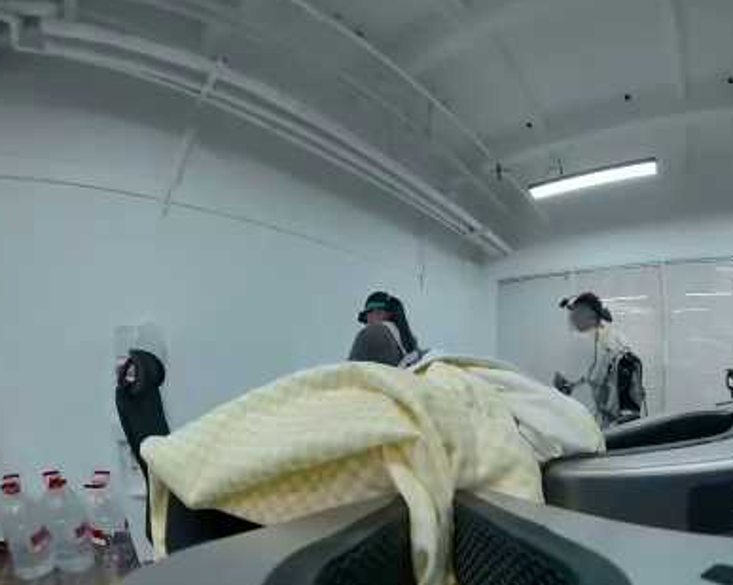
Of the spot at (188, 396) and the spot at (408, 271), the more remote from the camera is the spot at (408, 271).
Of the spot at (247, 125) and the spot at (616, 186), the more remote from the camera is the spot at (616, 186).
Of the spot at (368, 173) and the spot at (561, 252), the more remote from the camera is the spot at (561, 252).
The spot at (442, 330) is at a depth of 3.2 metres.
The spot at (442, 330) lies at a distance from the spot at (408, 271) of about 0.8 metres.
